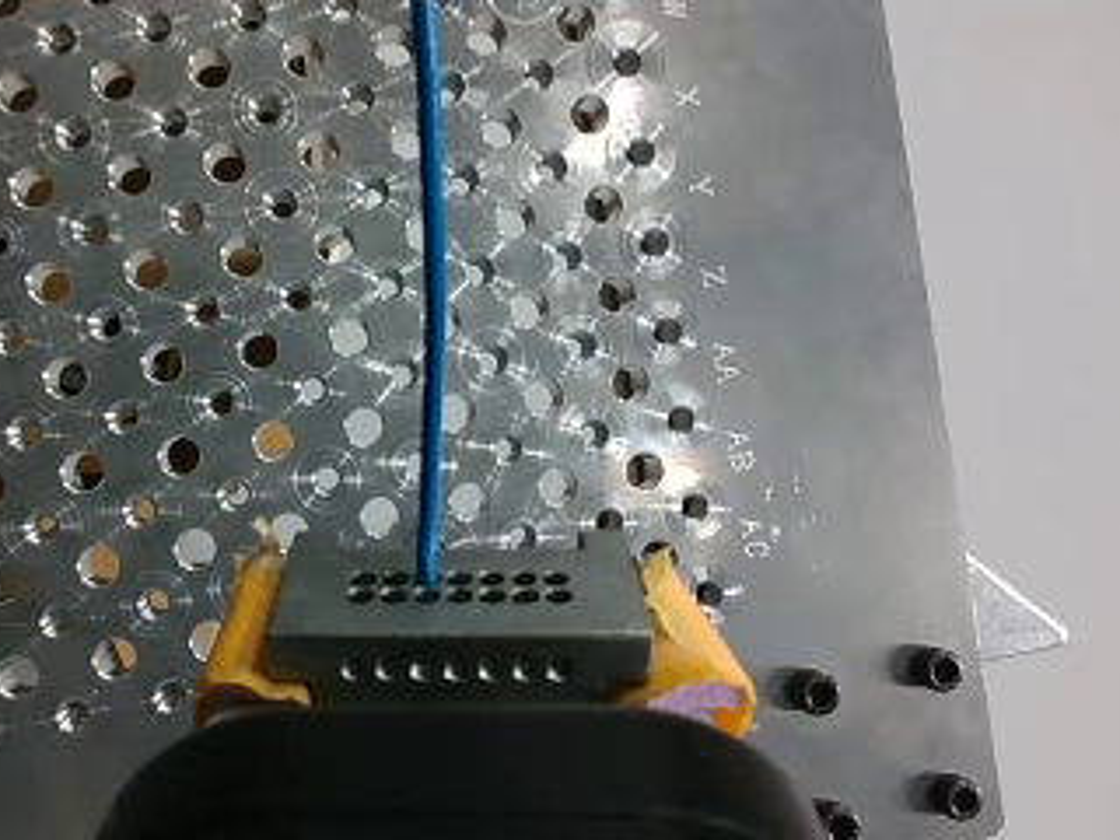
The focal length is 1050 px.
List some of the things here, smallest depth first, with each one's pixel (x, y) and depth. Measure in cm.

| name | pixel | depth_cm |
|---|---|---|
| black bolt | [810, 691] | 23.7 |
| black bolt | [936, 670] | 24.3 |
| black bolt | [957, 796] | 24.3 |
| white triangular bracket | [1009, 624] | 26.3 |

